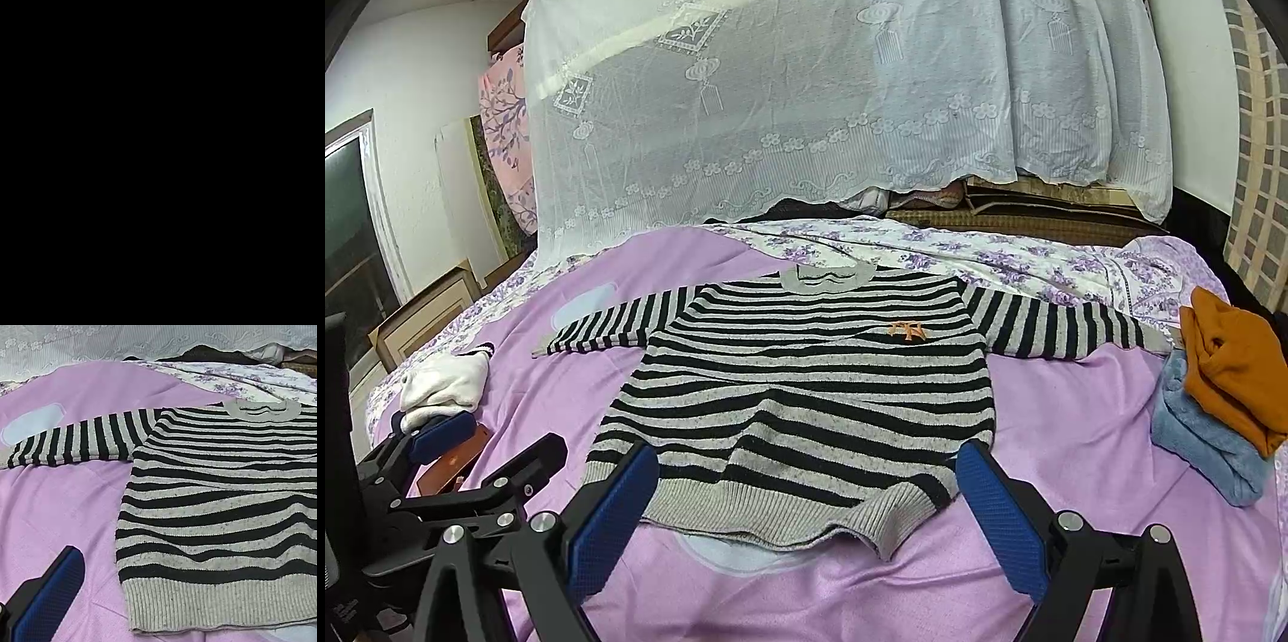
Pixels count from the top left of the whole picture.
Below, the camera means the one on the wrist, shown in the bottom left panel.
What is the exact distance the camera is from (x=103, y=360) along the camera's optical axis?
0.834 m

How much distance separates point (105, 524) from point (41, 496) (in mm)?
115

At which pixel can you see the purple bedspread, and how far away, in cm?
[56, 518], 34.5 cm

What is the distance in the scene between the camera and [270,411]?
1.742 ft

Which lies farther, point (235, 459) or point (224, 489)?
point (235, 459)

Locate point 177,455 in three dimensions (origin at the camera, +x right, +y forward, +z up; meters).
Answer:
(0.028, 0.427, 0.041)

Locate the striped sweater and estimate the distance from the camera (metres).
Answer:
[269, 508], 0.304 metres

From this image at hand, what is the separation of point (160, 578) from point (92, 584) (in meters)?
0.069

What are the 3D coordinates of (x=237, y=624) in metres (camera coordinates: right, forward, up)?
(0.062, 0.218, -0.120)

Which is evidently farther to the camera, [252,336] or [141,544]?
[252,336]

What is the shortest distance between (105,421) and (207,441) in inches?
7.49

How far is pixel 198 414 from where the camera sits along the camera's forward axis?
0.543m

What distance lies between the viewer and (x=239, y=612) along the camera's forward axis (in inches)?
8.95

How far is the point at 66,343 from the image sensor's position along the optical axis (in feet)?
2.904

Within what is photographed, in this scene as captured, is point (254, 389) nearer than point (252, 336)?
Yes

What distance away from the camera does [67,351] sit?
90.0 centimetres

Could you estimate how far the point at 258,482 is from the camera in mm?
364

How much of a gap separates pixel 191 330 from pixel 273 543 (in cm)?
73.2

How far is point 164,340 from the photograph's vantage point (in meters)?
0.829
